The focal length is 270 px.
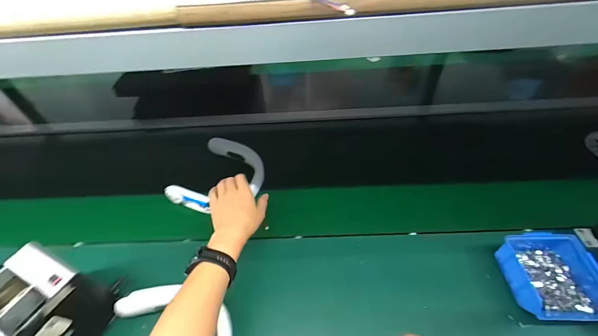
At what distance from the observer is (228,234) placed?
0.470 metres

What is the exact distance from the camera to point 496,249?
21.28 inches

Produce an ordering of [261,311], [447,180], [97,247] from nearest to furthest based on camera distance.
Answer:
1. [97,247]
2. [261,311]
3. [447,180]

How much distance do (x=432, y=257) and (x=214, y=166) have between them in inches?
25.96

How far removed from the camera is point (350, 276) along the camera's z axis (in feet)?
2.372

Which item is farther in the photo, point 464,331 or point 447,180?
point 447,180

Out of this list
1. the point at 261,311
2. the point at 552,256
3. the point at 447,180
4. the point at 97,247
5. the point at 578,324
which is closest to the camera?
the point at 578,324

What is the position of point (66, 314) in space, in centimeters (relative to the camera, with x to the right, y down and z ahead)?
(-37.2, 23.5, 43.9)

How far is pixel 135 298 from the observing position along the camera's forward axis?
1.624 ft

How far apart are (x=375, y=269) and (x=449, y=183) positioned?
561 mm

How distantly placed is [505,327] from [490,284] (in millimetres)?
70

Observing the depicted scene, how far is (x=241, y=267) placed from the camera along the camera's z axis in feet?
2.816

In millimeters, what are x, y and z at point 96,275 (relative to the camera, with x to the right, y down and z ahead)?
(-487, 261, 662)

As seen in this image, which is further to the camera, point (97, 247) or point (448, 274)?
point (97, 247)

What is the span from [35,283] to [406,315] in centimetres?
67.6

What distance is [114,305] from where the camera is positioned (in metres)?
0.485

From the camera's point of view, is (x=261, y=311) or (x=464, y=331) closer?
(x=464, y=331)

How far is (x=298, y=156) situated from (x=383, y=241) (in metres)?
0.407

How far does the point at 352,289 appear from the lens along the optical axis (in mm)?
717

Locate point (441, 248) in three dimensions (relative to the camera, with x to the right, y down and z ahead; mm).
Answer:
(280, 158, 539)

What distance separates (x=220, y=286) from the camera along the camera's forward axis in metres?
0.395

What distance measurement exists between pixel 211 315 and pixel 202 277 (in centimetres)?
5.0

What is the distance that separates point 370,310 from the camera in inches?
26.59
